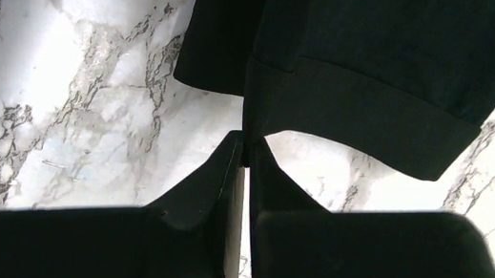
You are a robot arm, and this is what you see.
From the end effector fingertips to the black cloth at column 378, row 0 it is 8.9 cm.
